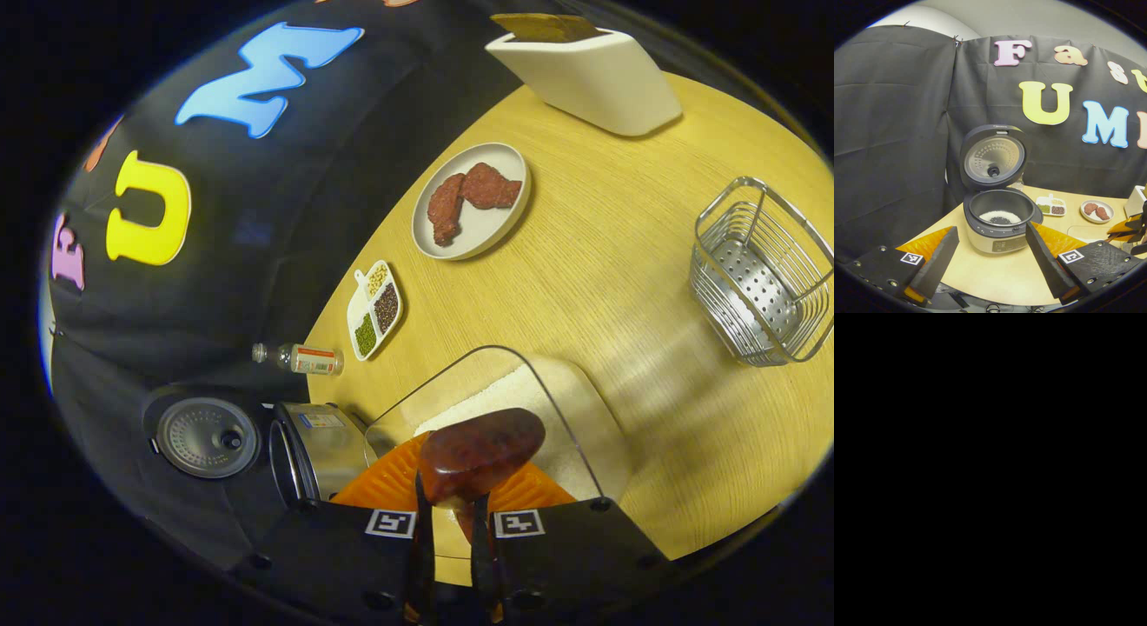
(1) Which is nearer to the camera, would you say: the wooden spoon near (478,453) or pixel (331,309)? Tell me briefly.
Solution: The wooden spoon near (478,453) is nearer.
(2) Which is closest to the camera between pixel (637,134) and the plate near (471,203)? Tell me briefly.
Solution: That would be pixel (637,134).
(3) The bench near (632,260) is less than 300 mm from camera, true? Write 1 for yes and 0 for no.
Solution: 1
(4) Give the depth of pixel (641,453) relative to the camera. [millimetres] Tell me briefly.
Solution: Around 146 mm.
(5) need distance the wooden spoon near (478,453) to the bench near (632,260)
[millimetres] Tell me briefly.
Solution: Looks like 233 mm.
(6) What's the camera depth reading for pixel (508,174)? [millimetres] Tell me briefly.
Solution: I'd say 307 mm.
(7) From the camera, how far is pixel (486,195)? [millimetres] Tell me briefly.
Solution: Looks like 318 mm.
